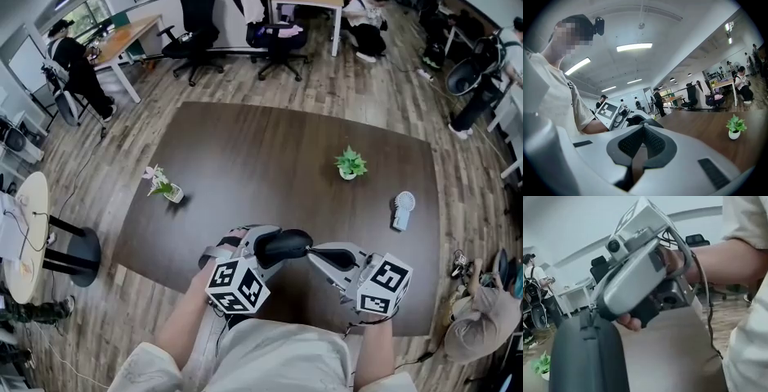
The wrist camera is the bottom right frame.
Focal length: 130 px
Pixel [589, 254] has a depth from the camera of 2.93 m.
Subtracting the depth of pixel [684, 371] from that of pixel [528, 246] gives 1.98 m.
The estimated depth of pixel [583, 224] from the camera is 2.60 m.
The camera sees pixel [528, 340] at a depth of 2.14 m.
